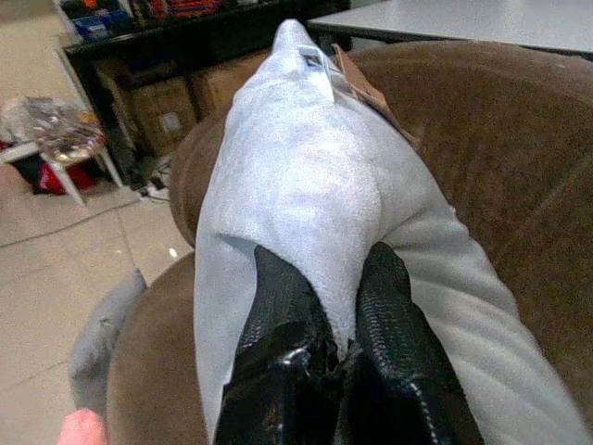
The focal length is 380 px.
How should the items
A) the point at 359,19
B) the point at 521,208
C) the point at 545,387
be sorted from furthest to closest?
the point at 359,19 → the point at 521,208 → the point at 545,387

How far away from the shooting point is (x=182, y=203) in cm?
73.5

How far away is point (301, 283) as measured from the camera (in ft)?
0.218

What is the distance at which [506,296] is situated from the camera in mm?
132

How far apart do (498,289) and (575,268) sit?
0.972 ft

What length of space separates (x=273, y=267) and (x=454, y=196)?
499mm

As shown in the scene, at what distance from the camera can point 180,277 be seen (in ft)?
2.532

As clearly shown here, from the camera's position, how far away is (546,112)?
43.2 centimetres

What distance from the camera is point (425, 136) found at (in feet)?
1.810

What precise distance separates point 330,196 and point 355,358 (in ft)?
0.109

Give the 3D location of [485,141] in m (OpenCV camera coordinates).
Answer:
(0.249, -0.102, 0.482)

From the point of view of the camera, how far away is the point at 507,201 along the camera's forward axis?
45.2 cm

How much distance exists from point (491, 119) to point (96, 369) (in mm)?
732

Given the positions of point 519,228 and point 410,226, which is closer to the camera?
point 410,226

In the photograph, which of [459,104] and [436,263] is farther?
[459,104]

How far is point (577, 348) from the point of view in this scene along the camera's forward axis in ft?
1.035

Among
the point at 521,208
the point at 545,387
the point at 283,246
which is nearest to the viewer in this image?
the point at 283,246

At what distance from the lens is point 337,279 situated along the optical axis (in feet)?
0.218

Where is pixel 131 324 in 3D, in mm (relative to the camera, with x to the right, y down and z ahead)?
(-299, 192, 692)

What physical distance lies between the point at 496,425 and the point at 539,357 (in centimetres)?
3.8

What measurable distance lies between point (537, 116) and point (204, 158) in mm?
535

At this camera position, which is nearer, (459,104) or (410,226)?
(410,226)

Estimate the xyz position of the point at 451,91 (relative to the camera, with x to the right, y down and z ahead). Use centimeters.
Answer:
(22.6, -18.3, 52.9)
